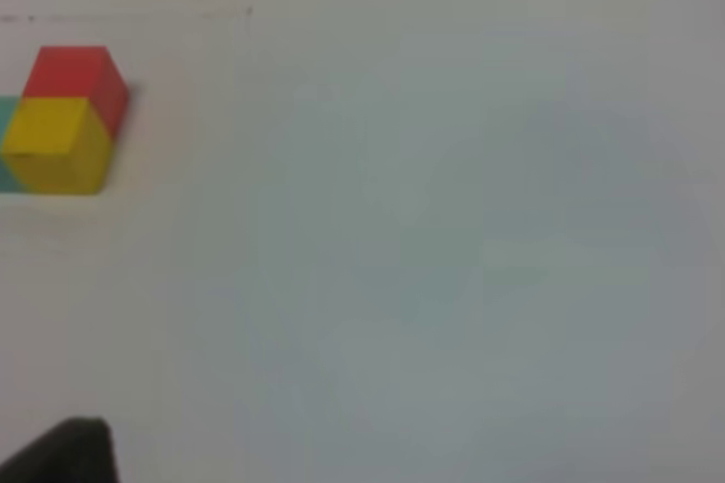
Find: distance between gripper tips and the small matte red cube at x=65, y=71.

Approximately 41.5 cm.

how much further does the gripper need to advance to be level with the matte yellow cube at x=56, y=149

Looks like 32.2 cm.

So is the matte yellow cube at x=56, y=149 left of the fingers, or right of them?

Should be left.

